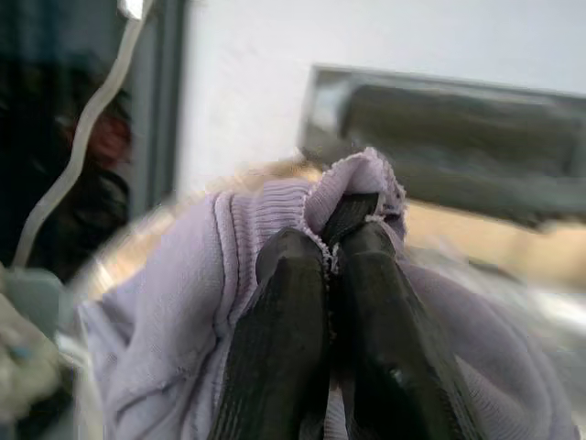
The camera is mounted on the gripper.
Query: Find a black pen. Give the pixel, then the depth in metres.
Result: No black pen visible.
Query: I'm trying to tell which is farther from the camera, the point at (123, 392) or the point at (350, 109).
Result: point at (350, 109)
Query: Has the lilac cloth at pixel (183, 312) got more than 0.05 meters of space between it and the camera?
Result: Yes.
Query: Please compute the straight-line distance between the point at (311, 241) and the point at (211, 240). [metres] Round it. Digits only.
Result: 0.03
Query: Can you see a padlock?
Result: No.
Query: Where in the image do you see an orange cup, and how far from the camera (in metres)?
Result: No orange cup in view.
